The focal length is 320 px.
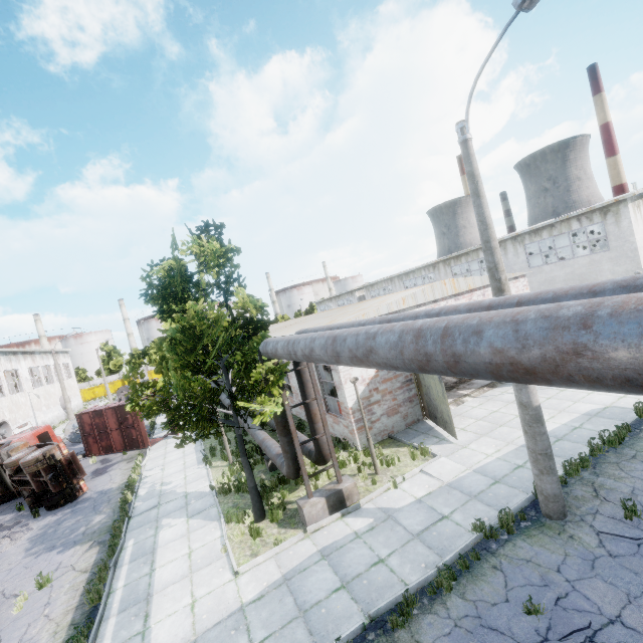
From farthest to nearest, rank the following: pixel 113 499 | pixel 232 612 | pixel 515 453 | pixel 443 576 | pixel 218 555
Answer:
pixel 113 499 → pixel 515 453 → pixel 218 555 → pixel 232 612 → pixel 443 576

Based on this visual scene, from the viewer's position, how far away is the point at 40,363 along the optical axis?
1618 inches

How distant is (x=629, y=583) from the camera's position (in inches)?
214

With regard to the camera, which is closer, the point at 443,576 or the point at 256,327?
the point at 443,576

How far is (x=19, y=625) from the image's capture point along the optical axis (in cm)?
809

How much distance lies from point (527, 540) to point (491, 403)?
804 centimetres

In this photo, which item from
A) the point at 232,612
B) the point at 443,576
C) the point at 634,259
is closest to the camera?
the point at 443,576

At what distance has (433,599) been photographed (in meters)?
6.03

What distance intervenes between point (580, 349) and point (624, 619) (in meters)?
6.25

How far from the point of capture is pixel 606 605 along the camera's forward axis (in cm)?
520

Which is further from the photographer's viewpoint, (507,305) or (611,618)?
(611,618)

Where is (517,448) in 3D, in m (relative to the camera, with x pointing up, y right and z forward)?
(-4.03, 6.23, 10.20)

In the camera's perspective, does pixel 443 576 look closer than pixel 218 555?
Yes

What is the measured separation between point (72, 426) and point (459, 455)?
31222 mm

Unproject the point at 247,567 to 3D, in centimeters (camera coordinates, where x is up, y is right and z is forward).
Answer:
(-608, -183, 796)

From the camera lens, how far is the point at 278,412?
8945 millimetres

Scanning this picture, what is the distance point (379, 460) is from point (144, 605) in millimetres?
7474

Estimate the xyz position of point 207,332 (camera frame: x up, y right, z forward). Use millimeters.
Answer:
(-273, -2954, 8328)

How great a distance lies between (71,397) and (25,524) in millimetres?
42881

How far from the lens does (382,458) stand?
38.6ft

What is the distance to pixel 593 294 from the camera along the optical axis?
2.69m

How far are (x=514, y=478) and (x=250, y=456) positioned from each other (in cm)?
1066

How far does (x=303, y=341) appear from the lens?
6043 millimetres
